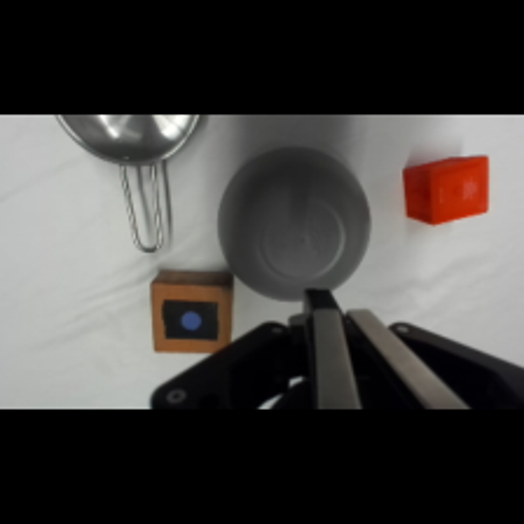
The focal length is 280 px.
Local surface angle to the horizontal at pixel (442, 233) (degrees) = 0 deg
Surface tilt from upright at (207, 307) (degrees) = 90 deg
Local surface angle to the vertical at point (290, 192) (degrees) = 70 deg
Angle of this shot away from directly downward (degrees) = 17 deg
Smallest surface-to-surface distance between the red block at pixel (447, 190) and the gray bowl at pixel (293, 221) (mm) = 57 millimetres
